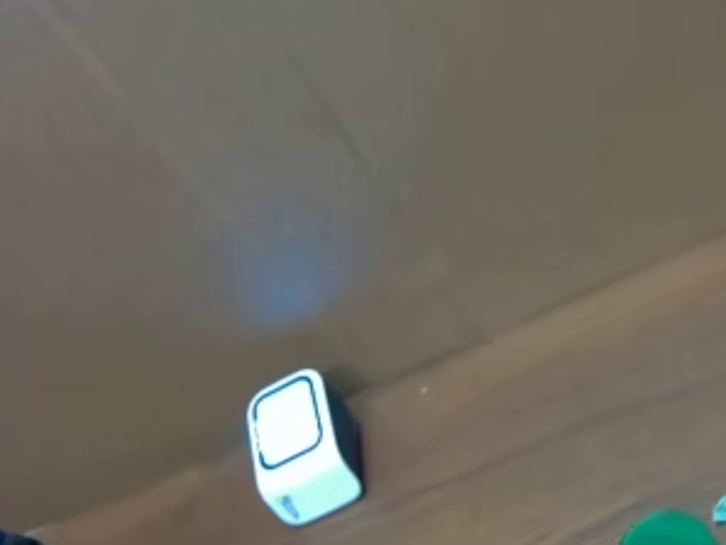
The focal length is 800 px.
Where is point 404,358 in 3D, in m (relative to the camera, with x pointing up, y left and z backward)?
(-0.093, -0.048, -0.866)

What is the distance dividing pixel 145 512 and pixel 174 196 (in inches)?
16.46

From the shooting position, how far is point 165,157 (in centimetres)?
73.5

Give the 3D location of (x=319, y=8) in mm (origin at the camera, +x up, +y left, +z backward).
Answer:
(206, 31, -641)

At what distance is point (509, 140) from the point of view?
70.0 cm

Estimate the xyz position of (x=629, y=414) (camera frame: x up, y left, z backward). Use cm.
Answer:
(-12.2, -23.1, -65.5)

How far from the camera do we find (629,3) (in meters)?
0.62

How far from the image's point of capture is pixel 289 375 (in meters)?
0.90

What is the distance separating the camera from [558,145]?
69.9 cm

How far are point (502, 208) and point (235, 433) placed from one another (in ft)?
1.43

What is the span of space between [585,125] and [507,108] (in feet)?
0.24

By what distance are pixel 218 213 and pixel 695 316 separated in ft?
1.48

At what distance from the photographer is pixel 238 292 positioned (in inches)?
32.46

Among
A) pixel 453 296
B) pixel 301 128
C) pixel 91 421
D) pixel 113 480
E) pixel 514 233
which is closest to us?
pixel 301 128

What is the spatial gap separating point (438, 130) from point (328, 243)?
159 mm

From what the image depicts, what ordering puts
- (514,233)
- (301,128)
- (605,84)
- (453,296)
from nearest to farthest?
(605,84) → (301,128) → (514,233) → (453,296)

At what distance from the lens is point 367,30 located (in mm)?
649

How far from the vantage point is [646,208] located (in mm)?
730

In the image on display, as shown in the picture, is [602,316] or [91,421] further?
[91,421]

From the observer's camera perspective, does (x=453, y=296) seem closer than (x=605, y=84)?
No

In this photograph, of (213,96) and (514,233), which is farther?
(514,233)

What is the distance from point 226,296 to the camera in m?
0.83

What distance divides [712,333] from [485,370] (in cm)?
23.4
